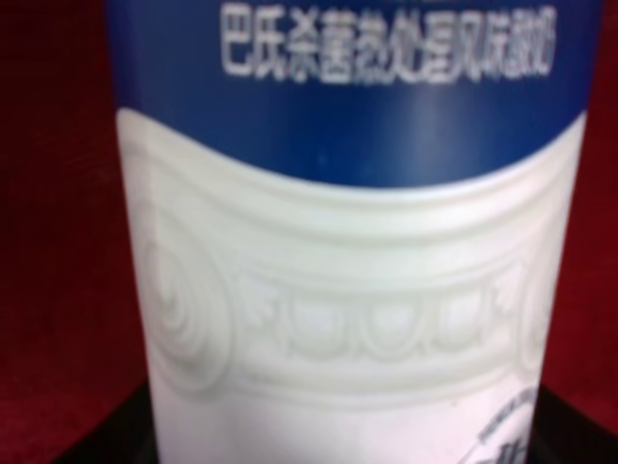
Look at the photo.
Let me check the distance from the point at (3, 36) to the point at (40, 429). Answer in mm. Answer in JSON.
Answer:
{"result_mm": 109}
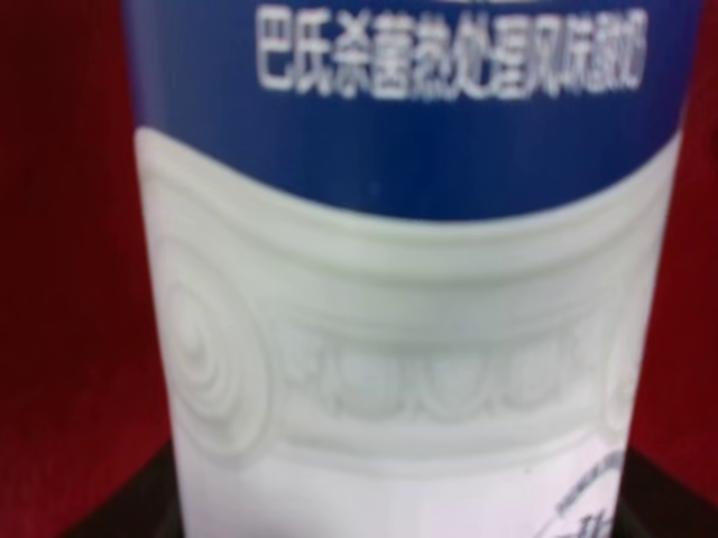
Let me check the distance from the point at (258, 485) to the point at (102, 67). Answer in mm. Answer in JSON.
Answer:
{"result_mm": 263}
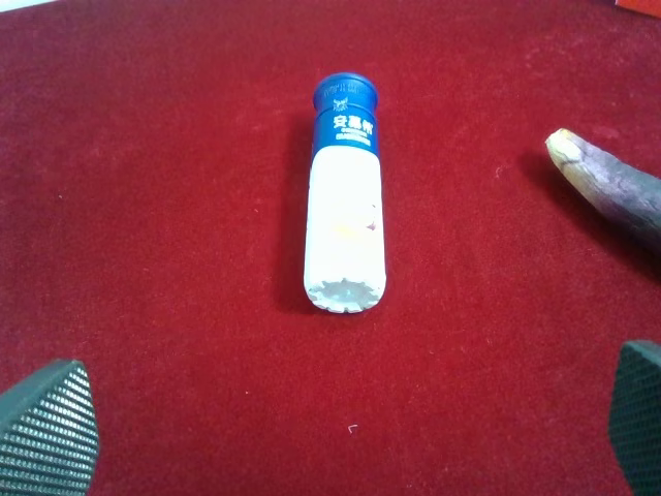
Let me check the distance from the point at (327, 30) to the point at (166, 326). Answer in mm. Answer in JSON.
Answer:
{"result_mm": 300}
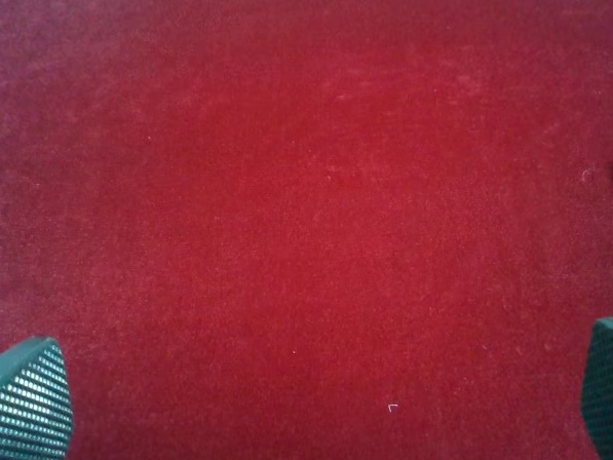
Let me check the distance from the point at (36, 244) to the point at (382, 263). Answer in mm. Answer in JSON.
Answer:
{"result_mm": 232}
